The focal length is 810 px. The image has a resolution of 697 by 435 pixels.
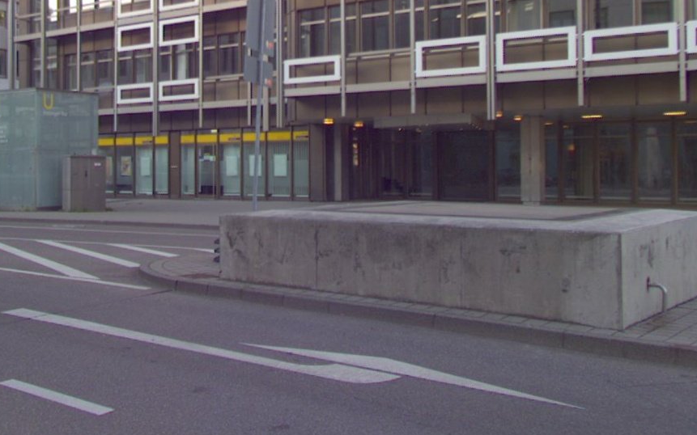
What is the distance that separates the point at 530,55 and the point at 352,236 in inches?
773

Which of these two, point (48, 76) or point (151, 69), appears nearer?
point (151, 69)

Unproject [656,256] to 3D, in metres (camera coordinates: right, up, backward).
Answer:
(2.37, -0.28, -6.99)

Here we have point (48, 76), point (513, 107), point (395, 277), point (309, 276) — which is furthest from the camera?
point (48, 76)

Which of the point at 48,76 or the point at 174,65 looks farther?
the point at 48,76

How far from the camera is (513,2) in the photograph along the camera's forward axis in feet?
86.6

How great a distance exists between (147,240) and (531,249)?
10.8 metres

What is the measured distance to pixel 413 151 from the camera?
3901cm

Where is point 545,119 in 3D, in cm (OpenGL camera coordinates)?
(657, 332, -2908)

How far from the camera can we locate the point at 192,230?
64.2 feet

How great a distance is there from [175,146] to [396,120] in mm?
11267

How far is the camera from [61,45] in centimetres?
3862

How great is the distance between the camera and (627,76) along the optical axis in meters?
24.6

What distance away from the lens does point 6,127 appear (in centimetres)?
2643

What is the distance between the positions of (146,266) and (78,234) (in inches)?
287

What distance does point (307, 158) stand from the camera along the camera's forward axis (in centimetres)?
3301

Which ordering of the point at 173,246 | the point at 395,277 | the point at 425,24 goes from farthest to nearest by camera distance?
the point at 425,24 > the point at 173,246 > the point at 395,277

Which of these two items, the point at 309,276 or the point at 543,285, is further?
the point at 309,276

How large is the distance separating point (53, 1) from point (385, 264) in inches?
1575

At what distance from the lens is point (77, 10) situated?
121 feet

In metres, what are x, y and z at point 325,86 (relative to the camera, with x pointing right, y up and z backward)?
(-0.86, 4.58, -28.99)

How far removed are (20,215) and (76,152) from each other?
11.4 feet

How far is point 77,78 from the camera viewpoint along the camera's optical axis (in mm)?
36763
